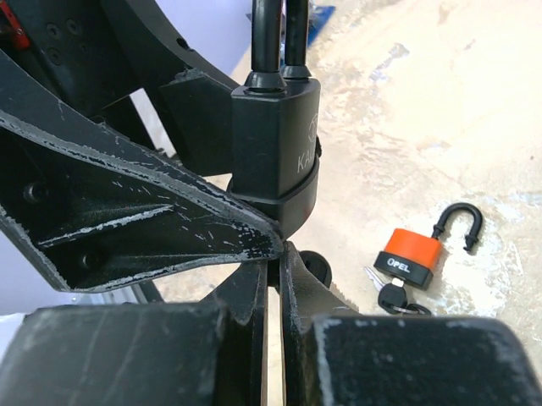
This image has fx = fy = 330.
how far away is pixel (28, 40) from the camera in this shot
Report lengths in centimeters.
Depth: 11.6 centimeters.
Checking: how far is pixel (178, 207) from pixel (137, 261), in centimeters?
It's about 3.3 centimeters.
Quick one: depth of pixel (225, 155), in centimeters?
It's roughly 16.7 centimeters from the lens.
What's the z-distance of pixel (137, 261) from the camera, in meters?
It's 0.119 meters away.
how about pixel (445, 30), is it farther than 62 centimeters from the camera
Nope
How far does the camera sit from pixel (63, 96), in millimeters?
127 millimeters from the camera.
